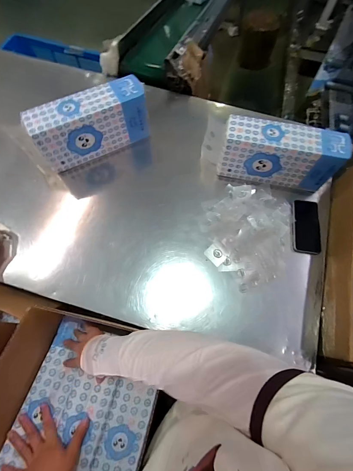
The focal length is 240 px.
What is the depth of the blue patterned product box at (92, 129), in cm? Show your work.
Opposite edges: (25, 132), (145, 91)
Real span across the view ≈ 37.5 cm
Span in the image = √((145 − 25)² + (132 − 91)²) = 127 px
Distance = focal length × real span / span in the image = 240 × 37.5 / 127 = 70.9 cm
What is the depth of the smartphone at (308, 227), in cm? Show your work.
Opposite edges: (306, 201), (307, 254)
Real span across the view ≈ 15.3 cm
Span in the image = √((307 − 306)² + (254 − 201)²) = 53 px
Distance = focal length × real span / span in the image = 240 × 15.3 / 53 = 69.3 cm
